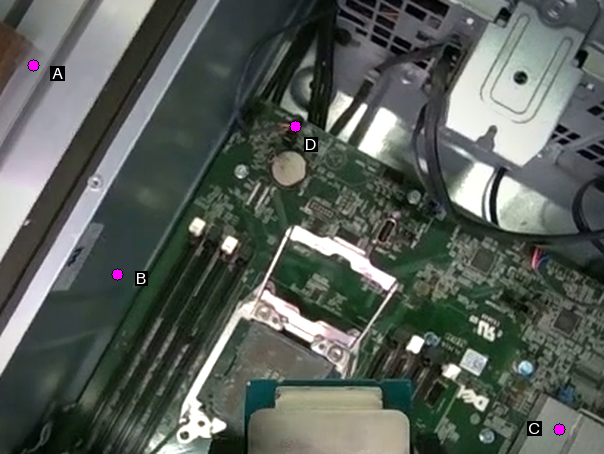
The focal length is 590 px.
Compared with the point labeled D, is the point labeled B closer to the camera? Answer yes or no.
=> yes
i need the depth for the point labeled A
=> Looks like 14.4 inches.
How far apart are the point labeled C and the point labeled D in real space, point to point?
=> Straight line: 8.7 inches.
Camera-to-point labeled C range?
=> Its depth is about 12.5 inches.
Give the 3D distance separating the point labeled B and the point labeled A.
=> Best guess: 6.7 inches.
